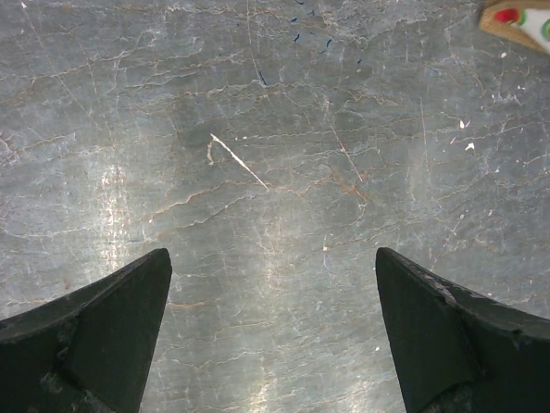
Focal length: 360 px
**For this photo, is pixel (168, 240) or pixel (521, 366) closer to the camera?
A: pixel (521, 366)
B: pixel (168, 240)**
A: pixel (521, 366)

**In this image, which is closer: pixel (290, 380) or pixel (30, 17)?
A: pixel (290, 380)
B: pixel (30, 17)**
B: pixel (30, 17)

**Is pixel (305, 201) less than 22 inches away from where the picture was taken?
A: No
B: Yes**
B: Yes

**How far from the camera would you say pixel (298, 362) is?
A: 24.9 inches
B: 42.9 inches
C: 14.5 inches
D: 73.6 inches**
C: 14.5 inches

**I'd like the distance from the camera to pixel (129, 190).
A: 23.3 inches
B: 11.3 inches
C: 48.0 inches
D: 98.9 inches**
B: 11.3 inches

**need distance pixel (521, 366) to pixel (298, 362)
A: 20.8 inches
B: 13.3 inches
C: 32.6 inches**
B: 13.3 inches

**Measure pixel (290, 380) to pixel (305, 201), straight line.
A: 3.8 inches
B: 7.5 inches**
B: 7.5 inches

